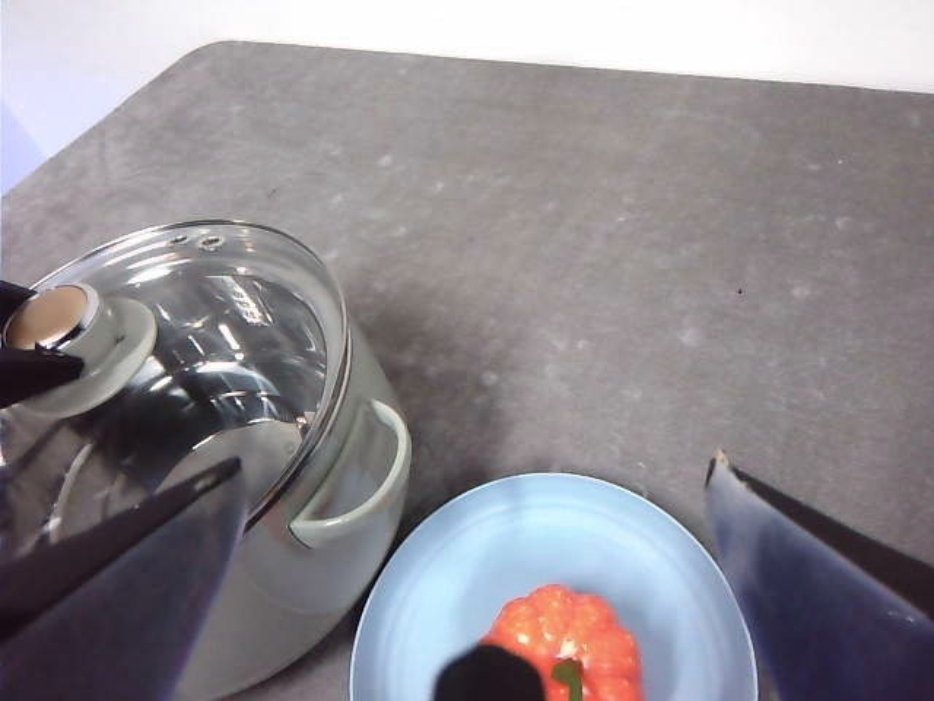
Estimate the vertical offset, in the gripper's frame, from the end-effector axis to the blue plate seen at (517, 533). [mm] 173 mm down
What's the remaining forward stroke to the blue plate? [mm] 211 mm
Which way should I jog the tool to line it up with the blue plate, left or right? Right
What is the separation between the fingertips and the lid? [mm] 347 mm
